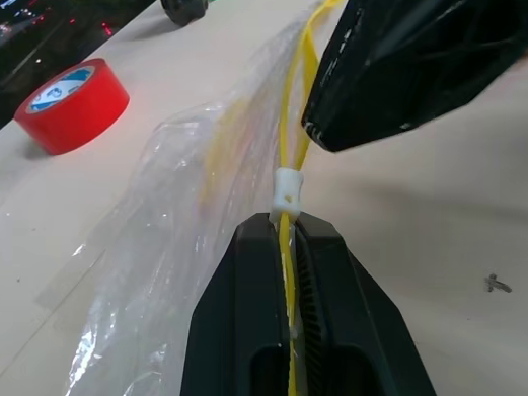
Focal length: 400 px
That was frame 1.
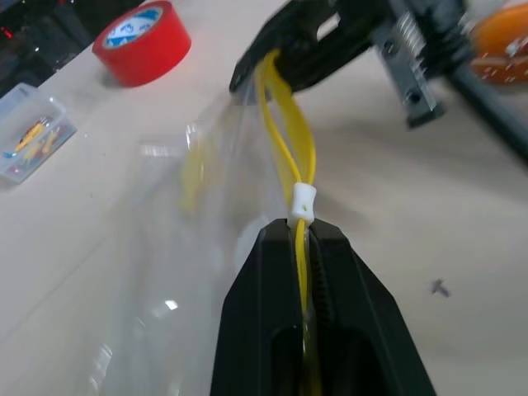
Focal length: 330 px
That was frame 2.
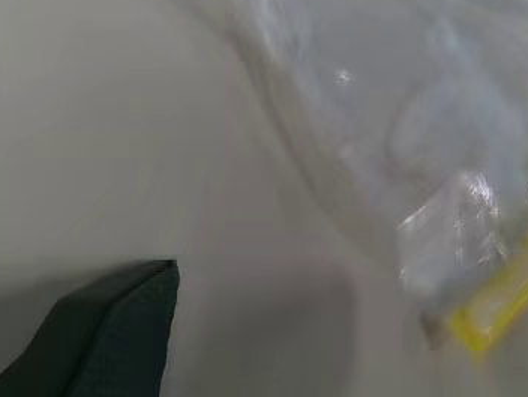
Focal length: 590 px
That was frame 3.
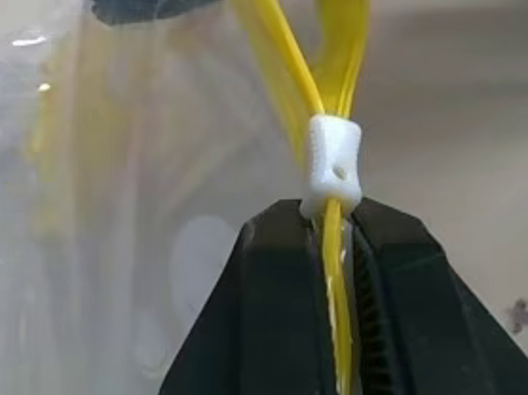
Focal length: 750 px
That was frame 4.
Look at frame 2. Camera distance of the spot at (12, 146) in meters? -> 0.385
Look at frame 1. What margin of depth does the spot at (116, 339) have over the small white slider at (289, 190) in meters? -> 0.103
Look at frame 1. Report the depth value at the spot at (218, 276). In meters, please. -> 0.072
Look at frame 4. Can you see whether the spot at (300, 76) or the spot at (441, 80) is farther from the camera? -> spot at (441, 80)
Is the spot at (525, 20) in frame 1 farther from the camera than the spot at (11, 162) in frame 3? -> nope
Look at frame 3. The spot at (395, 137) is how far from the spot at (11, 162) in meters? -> 0.082
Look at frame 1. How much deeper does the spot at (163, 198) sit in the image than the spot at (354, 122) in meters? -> 0.167
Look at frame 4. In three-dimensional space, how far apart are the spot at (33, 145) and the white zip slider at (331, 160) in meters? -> 0.162
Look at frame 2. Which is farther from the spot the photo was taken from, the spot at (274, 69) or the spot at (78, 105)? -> spot at (78, 105)
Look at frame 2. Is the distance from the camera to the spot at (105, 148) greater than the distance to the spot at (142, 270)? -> yep
